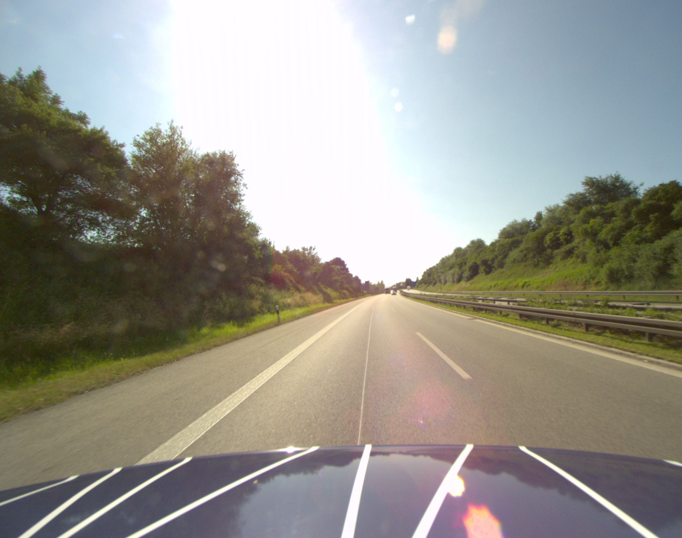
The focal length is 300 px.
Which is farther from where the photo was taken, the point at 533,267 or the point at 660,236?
the point at 533,267

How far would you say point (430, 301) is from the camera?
117 ft

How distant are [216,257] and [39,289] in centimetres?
1500

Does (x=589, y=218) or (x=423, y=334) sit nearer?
(x=423, y=334)

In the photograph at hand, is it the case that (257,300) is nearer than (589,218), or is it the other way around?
(257,300)

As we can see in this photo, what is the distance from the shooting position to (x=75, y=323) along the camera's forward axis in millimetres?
10496

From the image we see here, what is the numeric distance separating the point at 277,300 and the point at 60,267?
1640cm

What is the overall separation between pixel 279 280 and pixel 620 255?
36144 mm

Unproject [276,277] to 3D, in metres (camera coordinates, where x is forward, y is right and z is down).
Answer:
(37.06, -7.59, 1.19)

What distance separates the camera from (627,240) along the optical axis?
92.0ft

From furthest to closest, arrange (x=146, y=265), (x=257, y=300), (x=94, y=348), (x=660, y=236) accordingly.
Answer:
(x=660, y=236), (x=257, y=300), (x=146, y=265), (x=94, y=348)

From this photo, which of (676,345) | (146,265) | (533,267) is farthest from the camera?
(533,267)

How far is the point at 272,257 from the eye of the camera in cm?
4320

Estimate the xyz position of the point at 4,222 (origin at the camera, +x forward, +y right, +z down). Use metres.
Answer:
(12.95, -12.75, -1.66)

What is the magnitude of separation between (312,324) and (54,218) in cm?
1242

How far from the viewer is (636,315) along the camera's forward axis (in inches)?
294

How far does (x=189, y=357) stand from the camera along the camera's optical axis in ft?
27.4

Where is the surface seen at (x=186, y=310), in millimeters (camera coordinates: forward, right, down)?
(15651, -7630, 2133)

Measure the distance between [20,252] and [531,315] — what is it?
18740 mm

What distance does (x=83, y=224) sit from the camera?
1869cm

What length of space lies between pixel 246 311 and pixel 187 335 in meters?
7.14

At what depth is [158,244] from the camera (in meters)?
23.2

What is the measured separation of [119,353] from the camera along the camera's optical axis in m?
9.96
